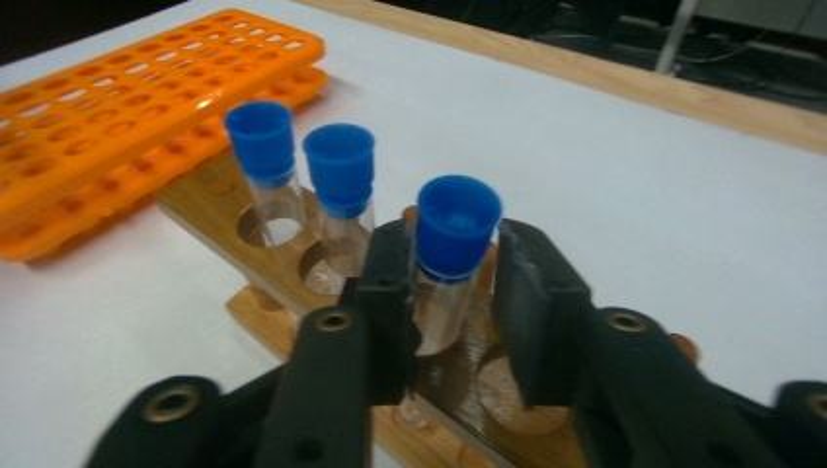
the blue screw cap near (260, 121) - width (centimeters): 1.4
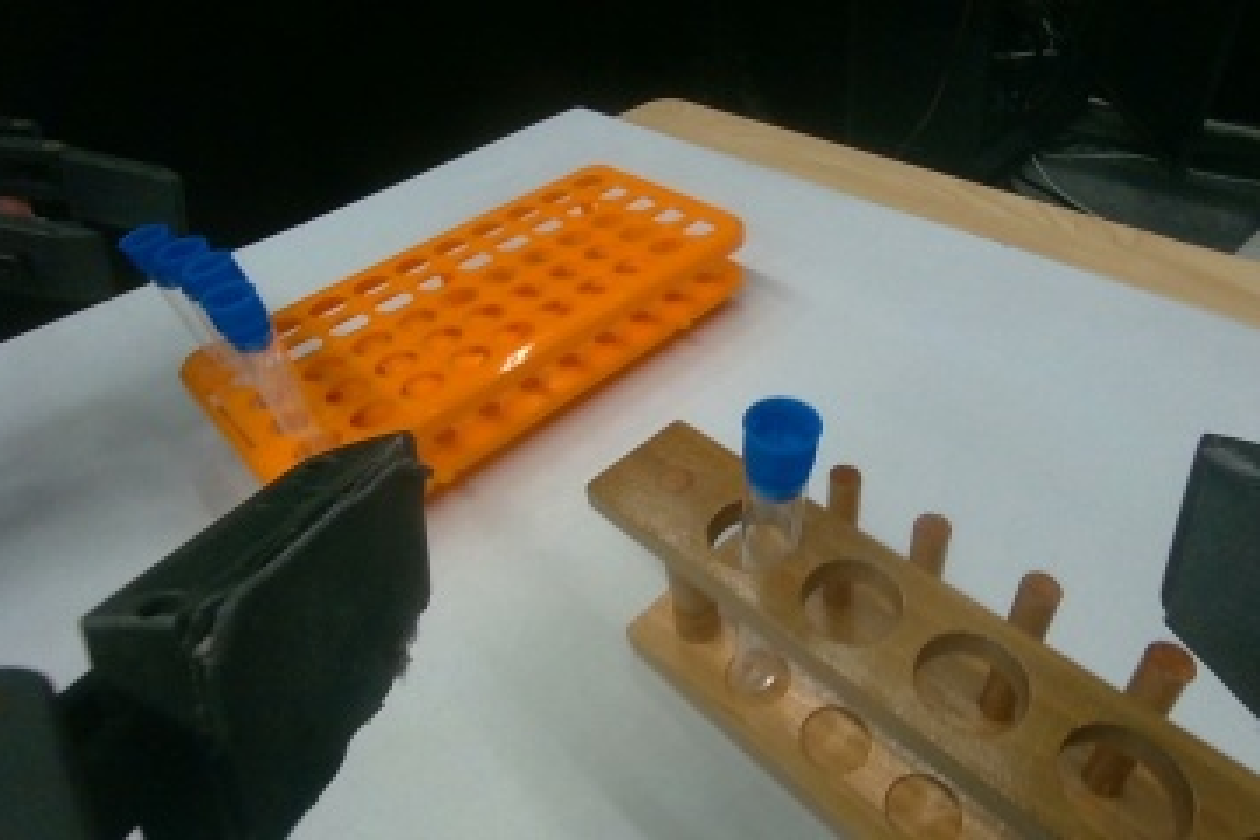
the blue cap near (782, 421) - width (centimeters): 1.4
